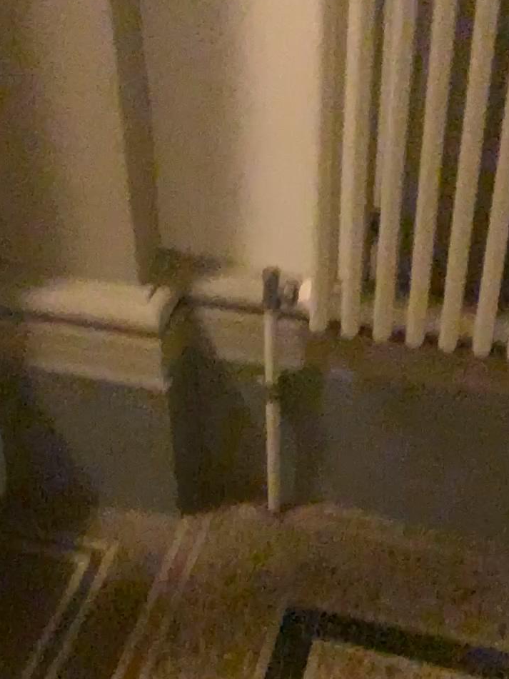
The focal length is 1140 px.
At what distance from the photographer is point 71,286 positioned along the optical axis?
1721 mm

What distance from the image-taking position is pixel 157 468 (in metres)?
1.87

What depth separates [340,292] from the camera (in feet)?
5.26

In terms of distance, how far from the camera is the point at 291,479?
192 cm

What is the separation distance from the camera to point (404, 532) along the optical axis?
1.86m

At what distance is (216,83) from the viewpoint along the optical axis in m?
1.60

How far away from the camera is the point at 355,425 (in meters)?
1.84

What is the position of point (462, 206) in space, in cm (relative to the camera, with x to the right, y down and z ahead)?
(28, -18, 156)

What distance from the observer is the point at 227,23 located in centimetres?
154

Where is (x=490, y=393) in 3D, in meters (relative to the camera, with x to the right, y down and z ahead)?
(0.35, 0.08, 1.72)

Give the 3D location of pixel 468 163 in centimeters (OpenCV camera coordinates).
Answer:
(28, -23, 151)

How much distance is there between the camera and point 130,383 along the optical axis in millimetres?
1774
